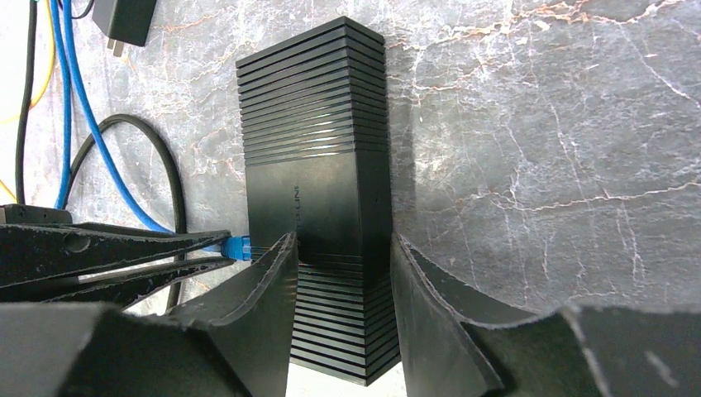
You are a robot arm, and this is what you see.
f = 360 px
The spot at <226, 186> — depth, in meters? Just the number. 0.222
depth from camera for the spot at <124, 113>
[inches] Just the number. 11.8
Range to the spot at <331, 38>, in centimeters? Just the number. 13.7
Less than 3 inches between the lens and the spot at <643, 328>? yes
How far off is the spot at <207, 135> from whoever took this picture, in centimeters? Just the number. 23.1
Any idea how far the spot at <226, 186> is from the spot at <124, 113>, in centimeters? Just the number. 15.2
